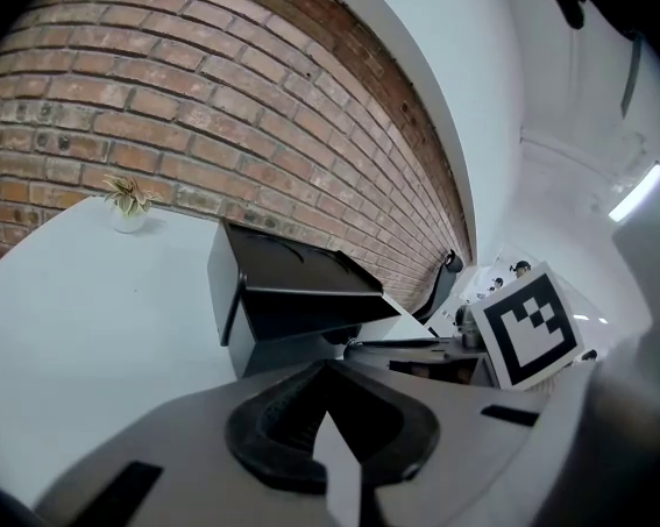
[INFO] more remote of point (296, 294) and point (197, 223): Point (197, 223).
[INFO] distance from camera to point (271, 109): 0.322 metres.
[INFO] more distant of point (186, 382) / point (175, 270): Point (175, 270).
